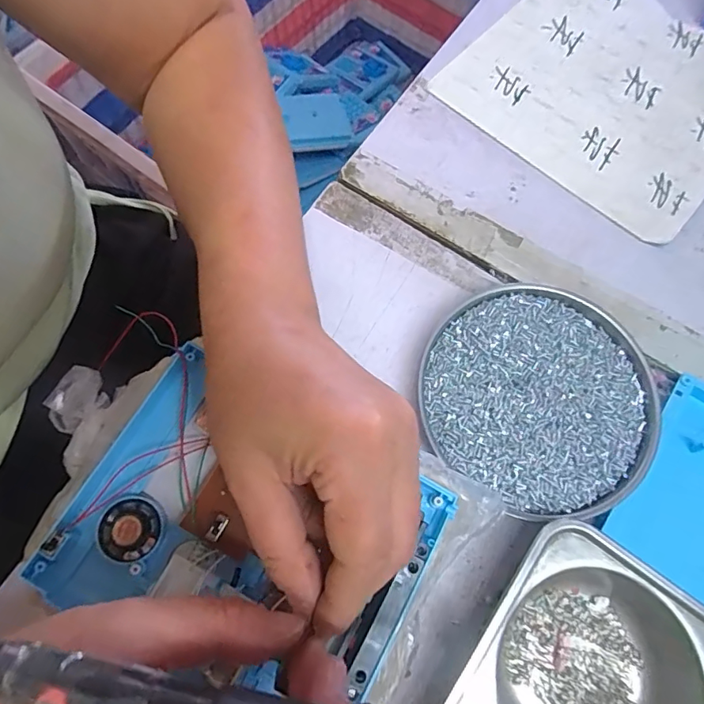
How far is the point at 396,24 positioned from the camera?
46.85 inches

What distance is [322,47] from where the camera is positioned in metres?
1.199

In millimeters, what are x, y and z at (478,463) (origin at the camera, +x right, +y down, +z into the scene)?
(72, 64, 282)

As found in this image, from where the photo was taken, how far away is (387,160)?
1.163 ft

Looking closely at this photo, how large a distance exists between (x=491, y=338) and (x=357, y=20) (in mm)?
1259

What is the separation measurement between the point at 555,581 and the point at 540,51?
39.1 centimetres

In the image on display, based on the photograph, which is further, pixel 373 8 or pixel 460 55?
pixel 373 8

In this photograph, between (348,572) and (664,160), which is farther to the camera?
(664,160)

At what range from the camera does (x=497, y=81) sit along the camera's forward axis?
38.4 centimetres

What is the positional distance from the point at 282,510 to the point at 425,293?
0.192 meters

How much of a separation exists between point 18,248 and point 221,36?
0.155 metres

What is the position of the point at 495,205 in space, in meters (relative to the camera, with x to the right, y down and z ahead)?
(0.100, -0.102, 0.346)

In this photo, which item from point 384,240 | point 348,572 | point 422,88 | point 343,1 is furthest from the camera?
point 343,1

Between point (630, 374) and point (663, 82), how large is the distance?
0.835 ft

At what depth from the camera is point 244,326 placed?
0.198 meters

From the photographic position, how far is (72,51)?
264mm

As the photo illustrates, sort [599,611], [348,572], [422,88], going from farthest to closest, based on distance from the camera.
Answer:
1. [422,88]
2. [599,611]
3. [348,572]

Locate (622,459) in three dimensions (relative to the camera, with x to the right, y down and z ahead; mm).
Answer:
(153, 61, 281)

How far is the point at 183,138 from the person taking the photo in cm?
26.0

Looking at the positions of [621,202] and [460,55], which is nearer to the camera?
[621,202]

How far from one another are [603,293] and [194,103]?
0.273 m

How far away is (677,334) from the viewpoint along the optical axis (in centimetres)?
32.0

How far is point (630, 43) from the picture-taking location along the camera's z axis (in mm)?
402
